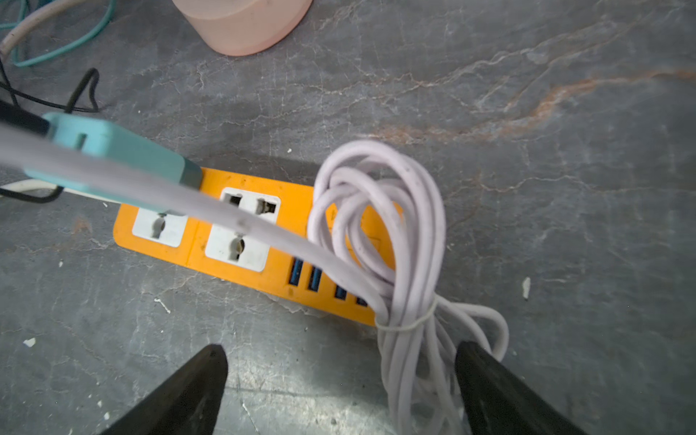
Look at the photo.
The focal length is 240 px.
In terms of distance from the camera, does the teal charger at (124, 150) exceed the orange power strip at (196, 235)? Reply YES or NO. NO
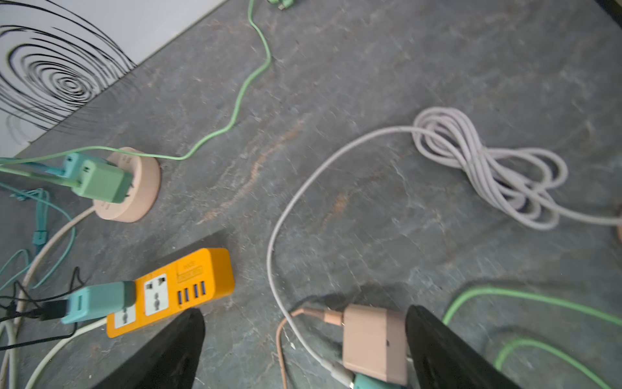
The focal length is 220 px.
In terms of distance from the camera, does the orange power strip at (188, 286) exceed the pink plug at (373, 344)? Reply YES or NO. YES
